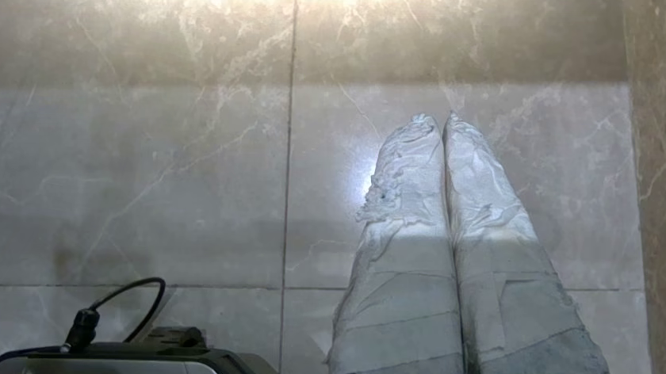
The point at [48, 127] is at a depth of 86.6 cm.
The z-distance from the camera to the point at [220, 166] is 81.6 cm.
The point at [505, 36] appears at a camera distance of 77.8 cm.
The camera depth at the point at [328, 257] is 77.3 cm.
The camera is separated from the point at [100, 7] by 87.8 cm.
